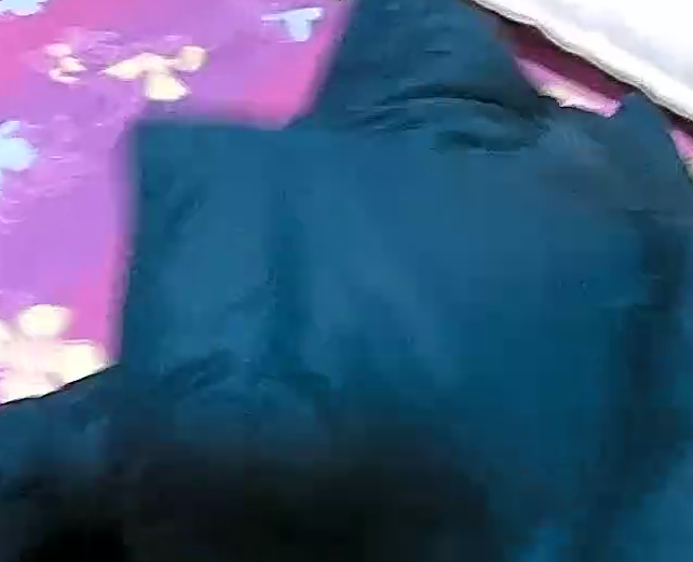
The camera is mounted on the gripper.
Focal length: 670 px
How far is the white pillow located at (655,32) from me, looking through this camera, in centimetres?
The camera is 40.9 cm from the white pillow located at (655,32).
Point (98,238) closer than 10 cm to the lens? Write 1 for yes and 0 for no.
0
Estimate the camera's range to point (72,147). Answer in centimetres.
24.6 cm, roughly.
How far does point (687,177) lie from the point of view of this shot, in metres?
Roughly 0.312 m from the viewpoint.
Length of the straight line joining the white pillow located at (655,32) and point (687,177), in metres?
Straight line: 0.160 m.
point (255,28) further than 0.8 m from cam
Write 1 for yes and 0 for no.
0
